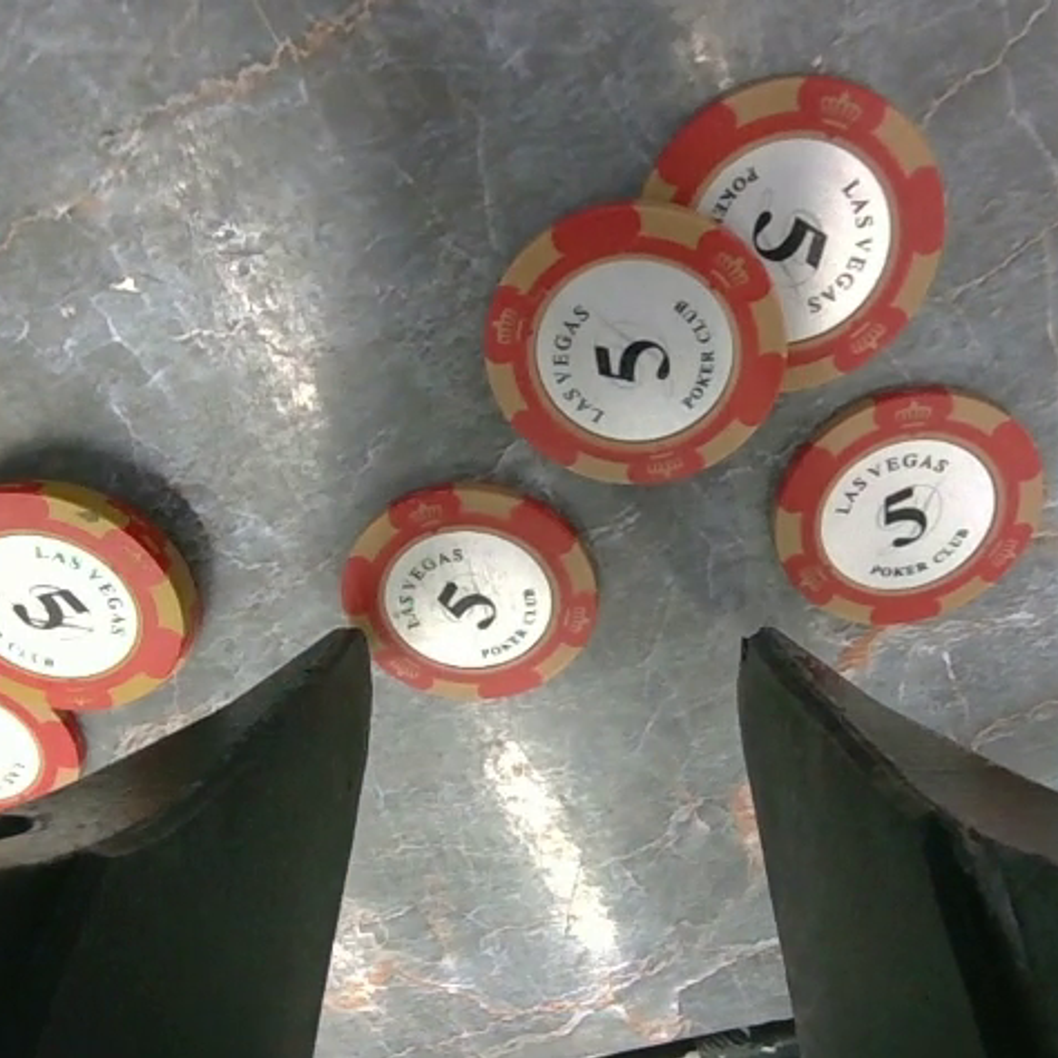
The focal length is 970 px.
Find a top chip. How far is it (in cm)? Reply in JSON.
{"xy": [802, 161], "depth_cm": 11.8}
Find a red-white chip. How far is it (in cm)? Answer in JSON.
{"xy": [914, 489], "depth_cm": 14.2}
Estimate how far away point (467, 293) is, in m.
0.129
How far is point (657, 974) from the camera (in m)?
0.206
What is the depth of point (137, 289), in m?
0.127
